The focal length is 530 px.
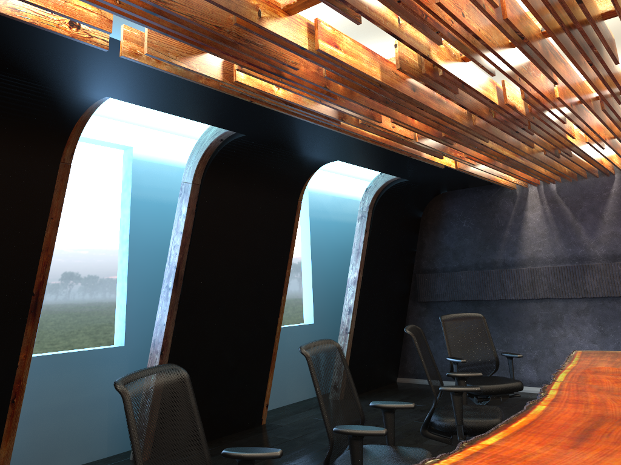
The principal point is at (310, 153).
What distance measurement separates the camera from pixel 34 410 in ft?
16.2

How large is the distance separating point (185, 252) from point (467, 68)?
3.28 m

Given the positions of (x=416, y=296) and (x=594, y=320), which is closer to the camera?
(x=594, y=320)

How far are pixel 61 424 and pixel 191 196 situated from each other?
248 centimetres

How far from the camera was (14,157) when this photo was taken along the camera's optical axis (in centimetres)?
405

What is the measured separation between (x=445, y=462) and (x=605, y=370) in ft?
9.07

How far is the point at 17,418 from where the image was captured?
4225mm

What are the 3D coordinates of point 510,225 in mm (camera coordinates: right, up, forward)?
(3088, -1122, 8194)

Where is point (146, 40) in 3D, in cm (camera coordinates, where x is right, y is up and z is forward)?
(-96, 65, 310)

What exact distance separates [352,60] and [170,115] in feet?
10.8

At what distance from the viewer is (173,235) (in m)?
5.43

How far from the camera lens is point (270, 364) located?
6.45 meters

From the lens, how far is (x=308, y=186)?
8.84 m

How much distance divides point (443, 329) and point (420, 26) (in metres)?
3.94

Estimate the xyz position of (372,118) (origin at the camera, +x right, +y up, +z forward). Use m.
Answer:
(0.51, 0.29, 4.44)

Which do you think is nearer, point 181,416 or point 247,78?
point 181,416

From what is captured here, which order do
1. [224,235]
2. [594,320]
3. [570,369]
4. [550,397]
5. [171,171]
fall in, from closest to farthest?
1. [550,397]
2. [570,369]
3. [224,235]
4. [171,171]
5. [594,320]

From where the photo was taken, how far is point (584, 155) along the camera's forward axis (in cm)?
626

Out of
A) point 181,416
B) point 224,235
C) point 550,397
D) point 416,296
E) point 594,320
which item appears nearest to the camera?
point 181,416

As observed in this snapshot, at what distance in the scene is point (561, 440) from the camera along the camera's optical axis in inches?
96.6

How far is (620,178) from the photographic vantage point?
738cm

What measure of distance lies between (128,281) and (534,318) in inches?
224
